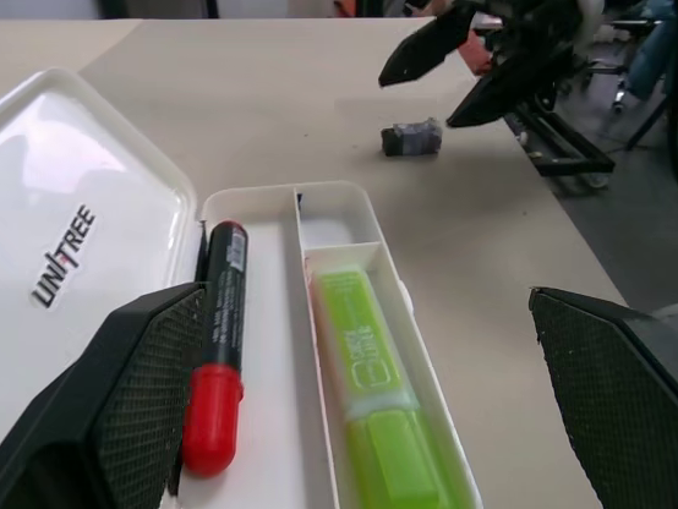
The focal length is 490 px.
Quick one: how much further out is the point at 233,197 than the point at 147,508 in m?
0.199 meters.
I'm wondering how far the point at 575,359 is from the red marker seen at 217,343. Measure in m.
0.125 meters.
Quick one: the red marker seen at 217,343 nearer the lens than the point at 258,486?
Nope.
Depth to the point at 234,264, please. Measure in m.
0.213 meters.
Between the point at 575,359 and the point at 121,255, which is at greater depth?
The point at 121,255.
